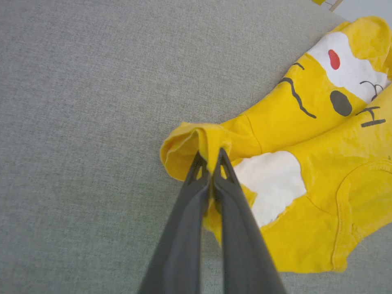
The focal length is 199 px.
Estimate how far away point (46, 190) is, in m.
0.125
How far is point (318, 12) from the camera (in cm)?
30.1
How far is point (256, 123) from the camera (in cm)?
17.4
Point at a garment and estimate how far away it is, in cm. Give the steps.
Location: (331, 163)
Opposite edges: (280, 81), (373, 231)
Span in pixels = sqrt((373 - 280)^2 + (231 - 81)^2) = 176 px
Actual span: about 17.1 cm
Distance = focal length * actual span / span in pixels = 199 * 17.1 / 176 = 19.3 cm
